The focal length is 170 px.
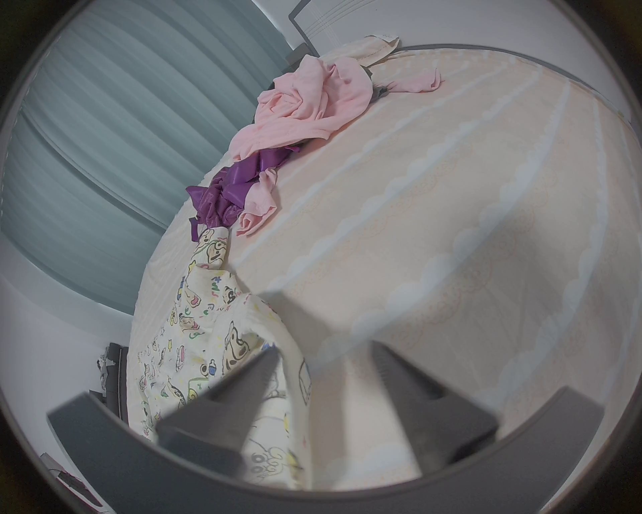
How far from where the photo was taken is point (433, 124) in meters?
0.15

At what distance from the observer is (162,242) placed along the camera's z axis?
2.752 feet

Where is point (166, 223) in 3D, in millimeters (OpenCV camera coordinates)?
(-1319, -291, 1163)

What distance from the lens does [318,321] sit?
4.89 inches

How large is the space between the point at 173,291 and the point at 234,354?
350 mm

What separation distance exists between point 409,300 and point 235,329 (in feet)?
0.43

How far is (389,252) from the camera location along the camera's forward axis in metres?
0.12

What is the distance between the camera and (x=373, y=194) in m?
0.15

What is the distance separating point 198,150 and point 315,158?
1.31 metres

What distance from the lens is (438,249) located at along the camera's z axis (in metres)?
0.10

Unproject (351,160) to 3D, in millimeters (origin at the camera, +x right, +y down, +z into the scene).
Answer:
(38, -116, 189)

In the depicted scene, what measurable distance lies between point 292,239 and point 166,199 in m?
1.55

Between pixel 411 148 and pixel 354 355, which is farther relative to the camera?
pixel 411 148

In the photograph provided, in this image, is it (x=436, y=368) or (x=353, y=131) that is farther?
(x=353, y=131)

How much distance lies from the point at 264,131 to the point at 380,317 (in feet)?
0.99

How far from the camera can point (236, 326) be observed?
0.13 metres

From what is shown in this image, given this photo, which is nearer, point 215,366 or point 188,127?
point 215,366

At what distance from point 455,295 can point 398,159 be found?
138mm

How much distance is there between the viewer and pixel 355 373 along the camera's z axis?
0.311 feet

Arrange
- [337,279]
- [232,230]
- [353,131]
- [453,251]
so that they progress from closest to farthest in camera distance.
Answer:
1. [453,251]
2. [337,279]
3. [353,131]
4. [232,230]

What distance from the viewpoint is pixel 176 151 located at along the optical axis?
893 millimetres

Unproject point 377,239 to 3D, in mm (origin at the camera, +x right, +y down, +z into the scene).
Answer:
(44, -13, 128)

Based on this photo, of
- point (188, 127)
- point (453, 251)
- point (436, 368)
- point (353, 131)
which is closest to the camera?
point (436, 368)
